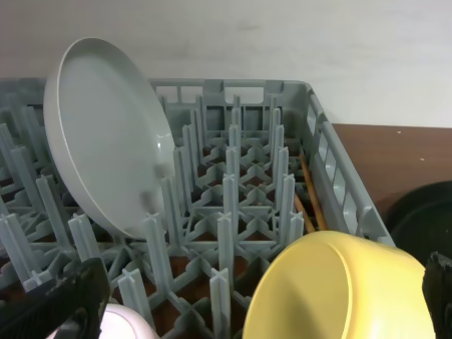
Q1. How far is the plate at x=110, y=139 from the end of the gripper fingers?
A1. 26.4 cm.

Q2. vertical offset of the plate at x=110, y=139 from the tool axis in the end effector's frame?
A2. Down 4.7 cm.

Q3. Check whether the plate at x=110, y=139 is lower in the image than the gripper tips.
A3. No.

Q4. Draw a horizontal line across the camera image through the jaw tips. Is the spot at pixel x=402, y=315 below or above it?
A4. Below.

